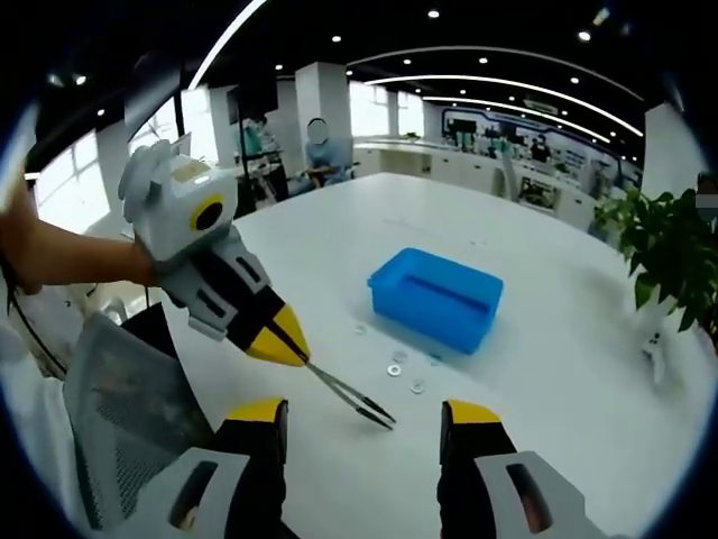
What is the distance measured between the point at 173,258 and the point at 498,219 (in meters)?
0.768

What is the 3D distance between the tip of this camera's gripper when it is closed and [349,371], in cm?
14.2

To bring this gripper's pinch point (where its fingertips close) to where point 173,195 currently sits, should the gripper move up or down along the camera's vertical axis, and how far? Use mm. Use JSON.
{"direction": "up", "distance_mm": 111}

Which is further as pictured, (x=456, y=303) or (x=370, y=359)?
(x=456, y=303)

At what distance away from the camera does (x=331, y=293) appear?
0.376m

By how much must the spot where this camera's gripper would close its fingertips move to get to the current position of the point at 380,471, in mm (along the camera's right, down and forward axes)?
(13, 106, 43)

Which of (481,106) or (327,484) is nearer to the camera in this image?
(327,484)

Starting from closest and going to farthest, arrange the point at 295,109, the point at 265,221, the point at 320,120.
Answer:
the point at 265,221 → the point at 320,120 → the point at 295,109

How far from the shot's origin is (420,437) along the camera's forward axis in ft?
0.635

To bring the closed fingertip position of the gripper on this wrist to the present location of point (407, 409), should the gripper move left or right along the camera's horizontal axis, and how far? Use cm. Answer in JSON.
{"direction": "right", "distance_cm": 4.4}

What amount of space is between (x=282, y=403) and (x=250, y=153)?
191.0 centimetres

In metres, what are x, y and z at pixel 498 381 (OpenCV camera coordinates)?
(0.162, 0.112, 0.232)

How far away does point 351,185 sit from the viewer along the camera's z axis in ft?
3.067

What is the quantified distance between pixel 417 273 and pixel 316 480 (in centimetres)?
32.6

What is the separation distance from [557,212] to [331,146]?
2380 mm

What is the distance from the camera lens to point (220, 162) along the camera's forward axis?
10.858 feet

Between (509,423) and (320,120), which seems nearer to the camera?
(509,423)

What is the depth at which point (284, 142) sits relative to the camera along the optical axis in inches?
153.20

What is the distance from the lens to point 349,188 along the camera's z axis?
90.0 centimetres

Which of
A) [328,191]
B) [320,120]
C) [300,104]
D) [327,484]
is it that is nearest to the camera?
[327,484]

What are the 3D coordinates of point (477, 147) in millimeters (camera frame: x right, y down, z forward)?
(2561, -3083, 4150)

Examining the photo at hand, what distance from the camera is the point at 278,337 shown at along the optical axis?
0.555 feet

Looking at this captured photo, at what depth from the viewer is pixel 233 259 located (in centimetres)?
16.8

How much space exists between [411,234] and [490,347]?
33.7cm

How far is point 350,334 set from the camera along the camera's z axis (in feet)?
1.008

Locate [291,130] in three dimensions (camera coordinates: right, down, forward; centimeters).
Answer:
(-140.8, -310.7, 384.1)

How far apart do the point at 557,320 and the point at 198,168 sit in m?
0.486
